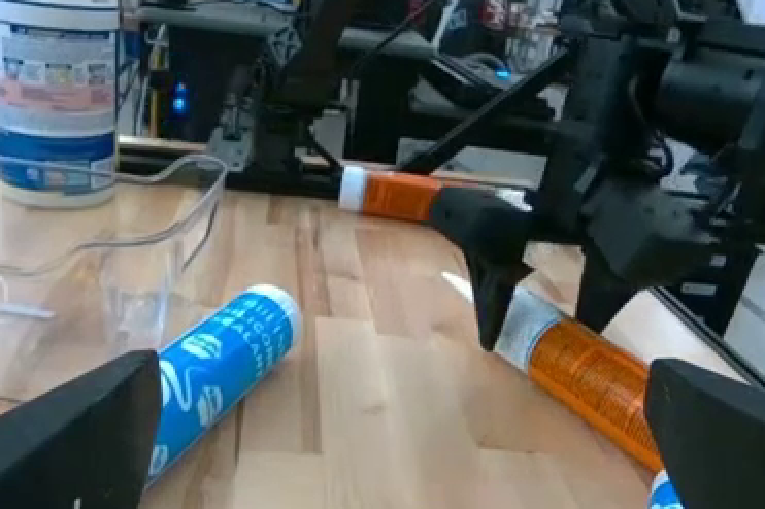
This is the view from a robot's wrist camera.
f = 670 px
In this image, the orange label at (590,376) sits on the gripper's right.
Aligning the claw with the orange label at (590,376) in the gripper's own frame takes 129 millimetres right and 137 millimetres down.
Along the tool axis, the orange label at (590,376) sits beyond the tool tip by 250 millimetres.
